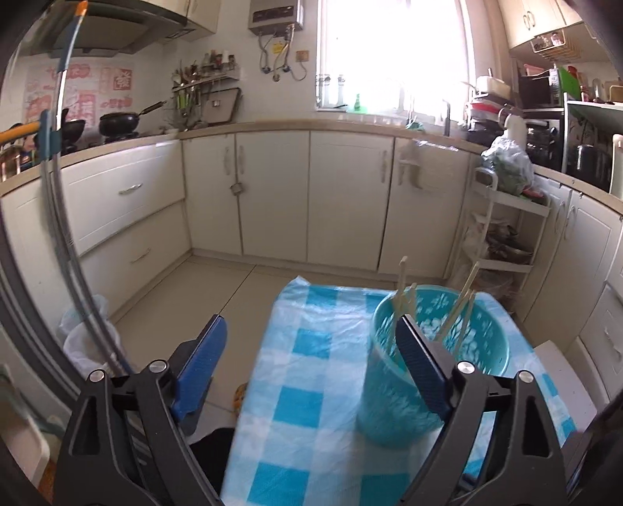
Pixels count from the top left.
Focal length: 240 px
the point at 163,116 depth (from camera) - 53.1 in
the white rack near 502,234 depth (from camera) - 32.9 in
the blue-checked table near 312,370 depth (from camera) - 12.0 in
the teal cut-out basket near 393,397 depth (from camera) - 5.9 in
